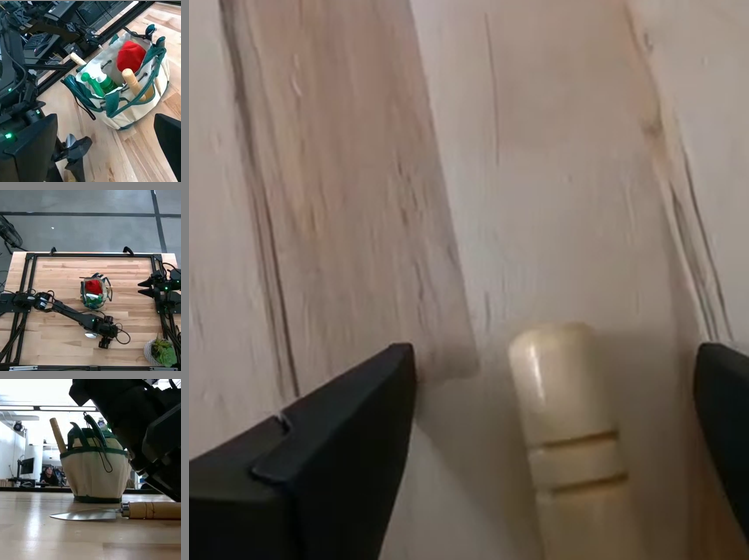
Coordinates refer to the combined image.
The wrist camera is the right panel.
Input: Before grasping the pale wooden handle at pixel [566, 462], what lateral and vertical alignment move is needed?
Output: Right 0.0 centimetres, down 0.4 centimetres.
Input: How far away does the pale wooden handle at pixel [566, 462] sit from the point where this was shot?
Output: 9.3 centimetres.
